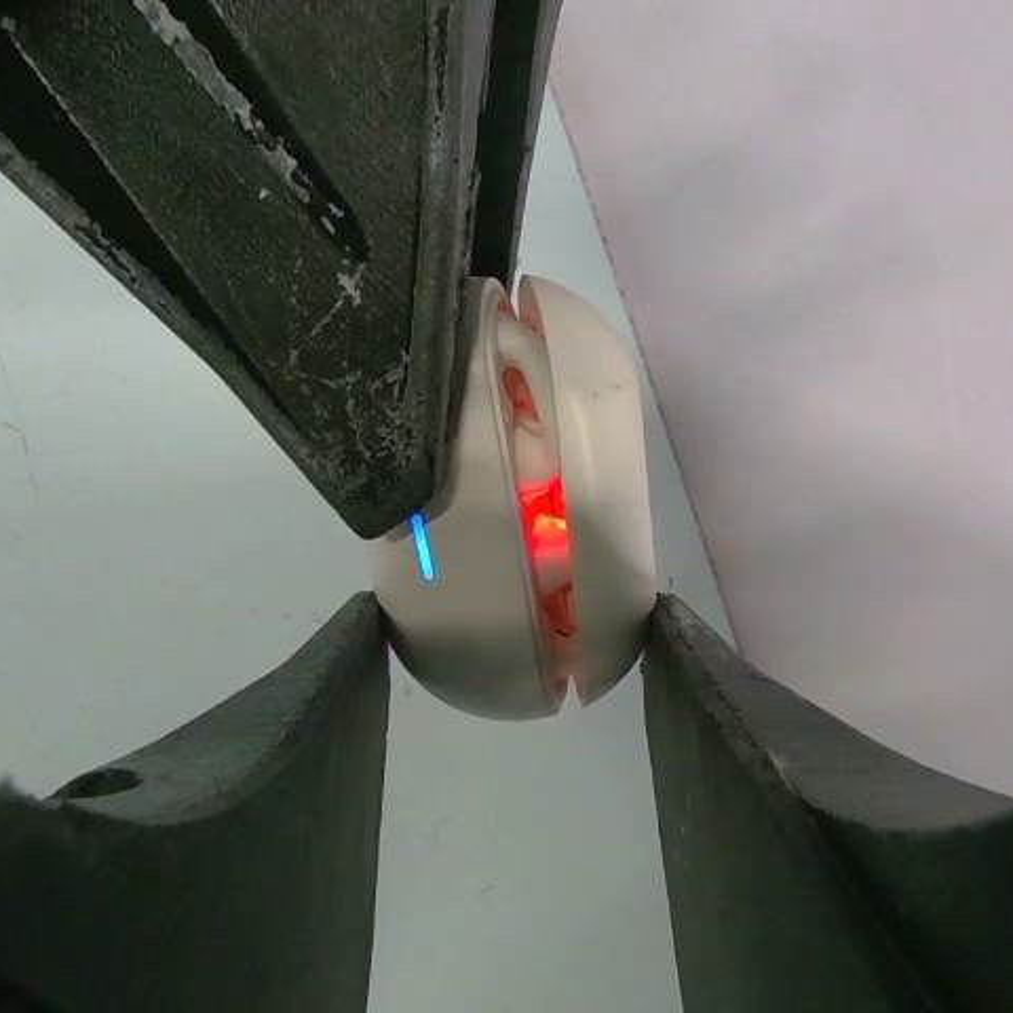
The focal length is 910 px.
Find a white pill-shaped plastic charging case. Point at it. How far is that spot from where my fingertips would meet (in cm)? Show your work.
Where the fingertips would meet: pixel (519, 615), depth ≈ 14.9 cm
White pill-shaped plastic charging case: pixel (511, 575), depth ≈ 12.5 cm
Forward = object depth - fingertip depth = 12.5 - 14.9 = -2.4 cm
Right of the fingertips ≈ -0.1 cm
Down from the fingertips ≈ -0.8 cm
Straight-line distance = √(forward² + right² + down²) = √((-2.4)² + (-0.1)² + (-0.8)²) = 2.5 cm
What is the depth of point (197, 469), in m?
0.419
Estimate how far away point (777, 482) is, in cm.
57.0
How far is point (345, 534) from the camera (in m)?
0.455
